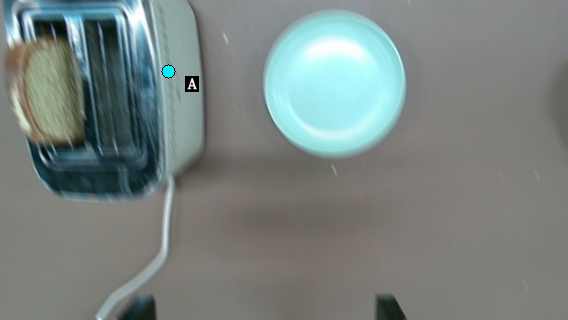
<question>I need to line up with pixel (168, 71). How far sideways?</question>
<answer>left 12.5 centimeters</answer>
